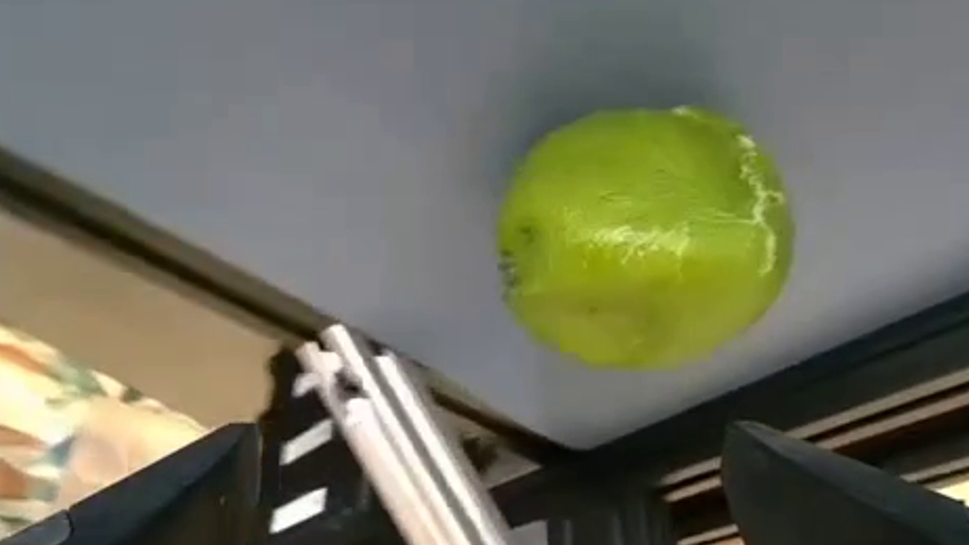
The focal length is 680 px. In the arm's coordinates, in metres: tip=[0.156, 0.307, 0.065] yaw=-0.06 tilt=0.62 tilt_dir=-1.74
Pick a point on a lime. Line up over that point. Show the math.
Lime: pixel (647, 231)
Going straight down, the gripper lands at: (518, 257)
Error right in the image: about 0.022 m
Error up in the image: about 0.012 m
Image right, in the arm's axes = (cos(yaw), sin(yaw)) = (cos(-0.06), sin(-0.06)) = (0.998, -0.060)
Image up, in the arm's axes = (-sin(yaw), cos(yaw)) = (0.060, 0.998)
Move = error right * image right + error up * image up = 0.022 * (0.998, -0.060) + 0.012 * (0.060, 0.998) = (0.023, 0.011) m
New position = tip + move = (0.156, 0.307) + (0.023, 0.011) = (0.179, 0.318) m
Distance to move = sqrt(0.023^2 + 0.011^2) = 0.025 m
Lined up already (within 0.02 m)? 0.025 >= 0.02, so no
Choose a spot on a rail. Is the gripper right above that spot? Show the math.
Rail: pixel (407, 497)
Going straight down, the gripper lands at: (518, 257)
Error right in the image: about -0.025 m
Error up in the image: about -0.092 m
Image right, in the arm's axes = (cos(yaw), sin(yaw)) = (cos(-0.06), sin(-0.06)) = (0.998, -0.060)
Image up, in the arm's axes = (-sin(yaw), cos(yaw)) = (0.060, 0.998)
Move = error right * image right + error up * image up = -0.025 * (0.998, -0.060) + (-0.092) * (0.060, 0.998) = (-0.030, -0.090) m
New position = tip + move = (0.156, 0.307) + (-0.030, -0.090) = (0.126, 0.217) m
Distance to move = sqrt((-0.030)^2 + (-0.090)^2) = 0.095 m
Lined up (within 0.02 m)? 0.095 >= 0.02, so no
